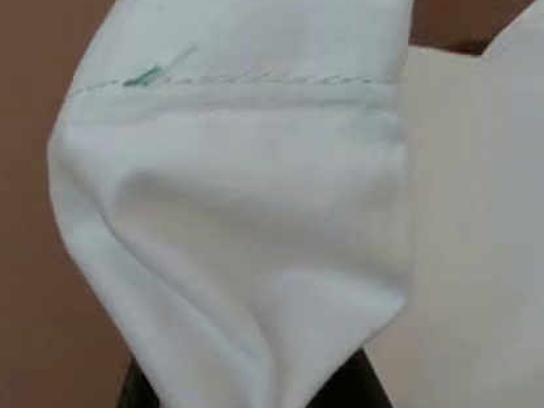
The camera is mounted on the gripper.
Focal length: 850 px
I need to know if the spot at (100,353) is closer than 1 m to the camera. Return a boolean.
false
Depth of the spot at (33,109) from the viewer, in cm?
Close to 137.7 cm.
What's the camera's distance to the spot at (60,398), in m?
1.457 m from the camera.
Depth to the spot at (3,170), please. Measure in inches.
It's roughly 52.6 in from the lens.
